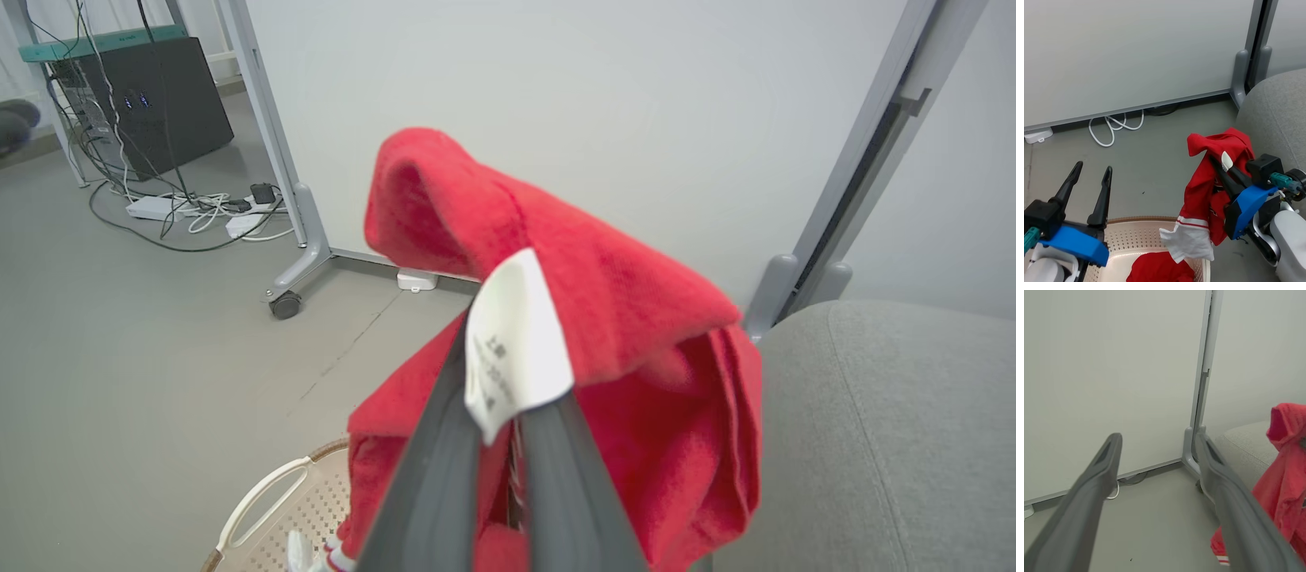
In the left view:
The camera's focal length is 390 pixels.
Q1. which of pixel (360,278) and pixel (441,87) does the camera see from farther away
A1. Seen from the camera, of pixel (360,278) and pixel (441,87) the further one is pixel (360,278).

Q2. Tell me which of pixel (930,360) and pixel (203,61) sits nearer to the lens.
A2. Checking pixel (930,360) against pixel (203,61), the one with less depth is pixel (930,360).

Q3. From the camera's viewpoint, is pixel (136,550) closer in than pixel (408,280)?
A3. Yes

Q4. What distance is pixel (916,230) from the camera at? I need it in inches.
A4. Measured from the camera, pixel (916,230) is 20.9 inches away.

